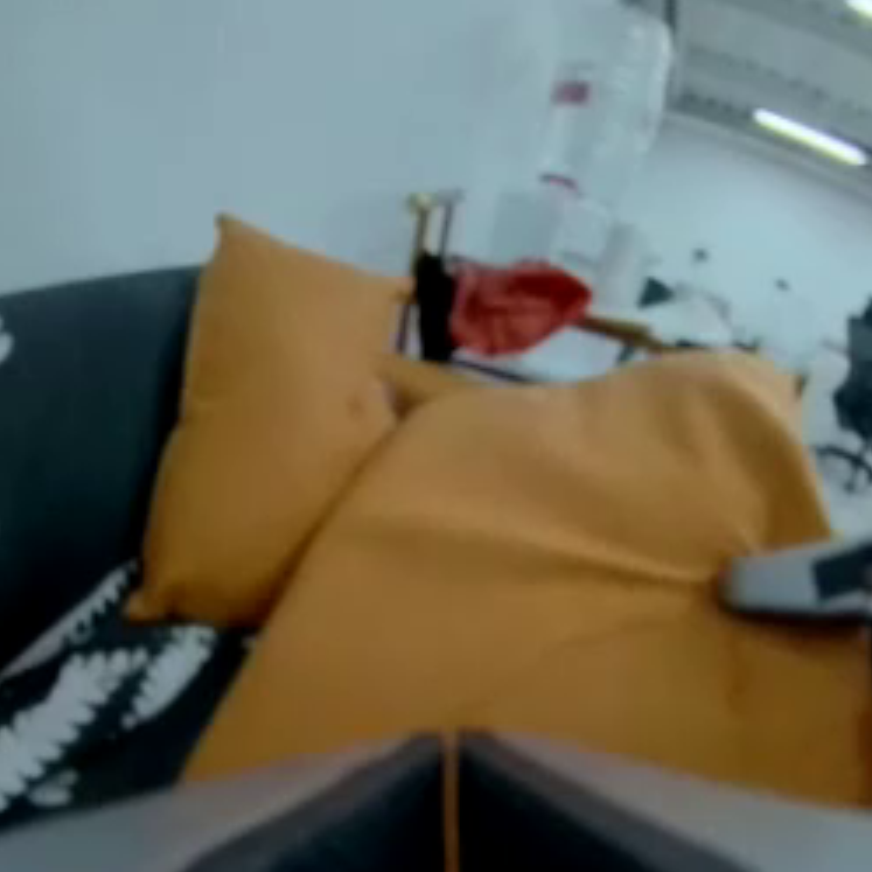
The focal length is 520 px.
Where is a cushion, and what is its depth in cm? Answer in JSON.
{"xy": [285, 400], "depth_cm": 41.7}
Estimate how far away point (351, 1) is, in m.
0.55
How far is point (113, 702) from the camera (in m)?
0.33
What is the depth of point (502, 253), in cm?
120.7
